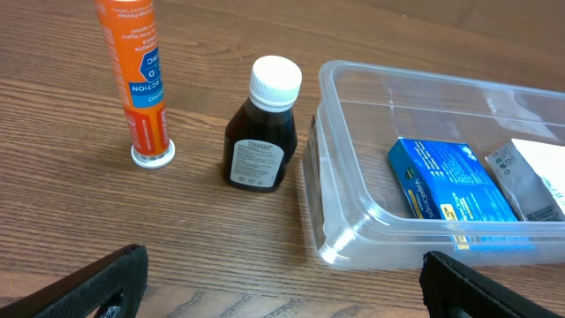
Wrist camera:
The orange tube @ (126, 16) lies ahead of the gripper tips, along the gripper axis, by 85 millimeters.
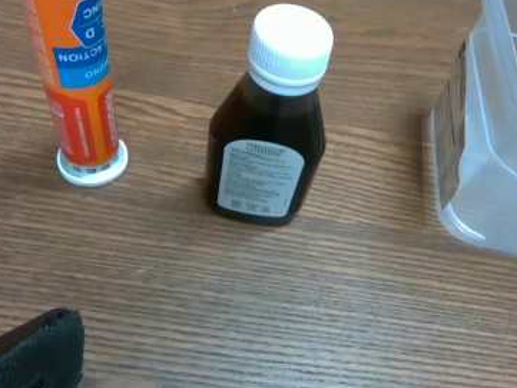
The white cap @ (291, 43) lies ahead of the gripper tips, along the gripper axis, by 92 millimeters.
